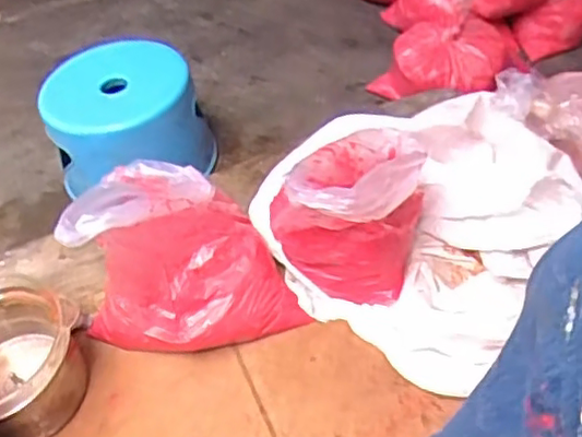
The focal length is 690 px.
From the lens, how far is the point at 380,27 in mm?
1184

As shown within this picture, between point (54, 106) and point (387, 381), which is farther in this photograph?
point (54, 106)

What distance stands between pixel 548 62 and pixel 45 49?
2.915 ft

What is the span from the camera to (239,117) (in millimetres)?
1083

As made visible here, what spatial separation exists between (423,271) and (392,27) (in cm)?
54.2

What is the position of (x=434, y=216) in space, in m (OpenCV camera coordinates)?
(0.174, -0.002, 0.839)

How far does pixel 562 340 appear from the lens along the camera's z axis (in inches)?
13.46

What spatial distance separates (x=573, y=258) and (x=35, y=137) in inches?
36.89

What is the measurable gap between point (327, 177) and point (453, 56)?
40.5 centimetres

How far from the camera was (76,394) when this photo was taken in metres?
0.748

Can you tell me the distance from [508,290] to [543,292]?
0.400 meters

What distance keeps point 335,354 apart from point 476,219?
23.0 centimetres

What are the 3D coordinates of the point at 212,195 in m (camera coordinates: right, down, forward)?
(-0.086, -0.026, 0.748)

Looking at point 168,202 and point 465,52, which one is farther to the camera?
point 465,52

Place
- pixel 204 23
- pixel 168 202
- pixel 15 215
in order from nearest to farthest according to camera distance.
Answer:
pixel 168 202
pixel 15 215
pixel 204 23

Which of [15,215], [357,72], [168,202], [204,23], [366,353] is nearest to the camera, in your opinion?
[168,202]

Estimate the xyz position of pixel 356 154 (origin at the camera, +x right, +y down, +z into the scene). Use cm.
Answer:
(7.1, -6.9, 74.8)

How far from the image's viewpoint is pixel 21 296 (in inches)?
29.99

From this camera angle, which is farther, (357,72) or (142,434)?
(357,72)

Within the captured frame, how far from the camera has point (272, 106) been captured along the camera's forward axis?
1093mm

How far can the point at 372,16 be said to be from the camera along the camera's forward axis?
3.920 ft

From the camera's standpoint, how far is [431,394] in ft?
2.388

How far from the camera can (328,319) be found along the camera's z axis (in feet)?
2.617
